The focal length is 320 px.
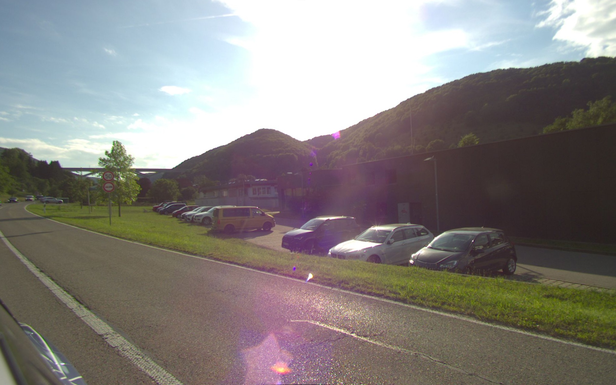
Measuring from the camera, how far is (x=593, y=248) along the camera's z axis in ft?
45.6

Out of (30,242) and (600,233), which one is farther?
(600,233)

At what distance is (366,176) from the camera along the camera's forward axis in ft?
97.0

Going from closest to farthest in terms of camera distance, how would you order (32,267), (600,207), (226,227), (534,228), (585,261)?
(32,267) < (585,261) < (600,207) < (534,228) < (226,227)

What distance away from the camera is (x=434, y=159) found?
66.4 ft

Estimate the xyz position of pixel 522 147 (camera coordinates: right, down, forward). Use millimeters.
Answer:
(12565, -2478, 18348)

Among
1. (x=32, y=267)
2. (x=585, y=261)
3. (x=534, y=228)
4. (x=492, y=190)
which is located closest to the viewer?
(x=32, y=267)

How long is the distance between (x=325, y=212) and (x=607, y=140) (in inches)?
841

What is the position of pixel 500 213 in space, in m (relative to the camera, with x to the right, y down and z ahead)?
(12.04, 1.32, 19.54)

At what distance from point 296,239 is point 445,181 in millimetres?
13222

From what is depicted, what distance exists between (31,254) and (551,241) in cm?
2135

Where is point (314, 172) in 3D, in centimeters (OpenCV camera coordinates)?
(127, -213, 3680)

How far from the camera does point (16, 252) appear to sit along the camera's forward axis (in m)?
9.08

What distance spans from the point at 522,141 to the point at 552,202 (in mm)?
3668

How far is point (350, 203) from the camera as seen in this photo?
31.5 meters

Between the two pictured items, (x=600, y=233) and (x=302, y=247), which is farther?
(x=600, y=233)

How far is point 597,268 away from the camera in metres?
10.9

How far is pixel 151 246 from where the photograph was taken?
10009 millimetres

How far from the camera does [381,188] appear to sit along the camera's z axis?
1092 inches

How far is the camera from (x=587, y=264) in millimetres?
11401

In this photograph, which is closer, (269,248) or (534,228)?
(269,248)

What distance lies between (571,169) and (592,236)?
3392 millimetres

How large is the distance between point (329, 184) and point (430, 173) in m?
14.0
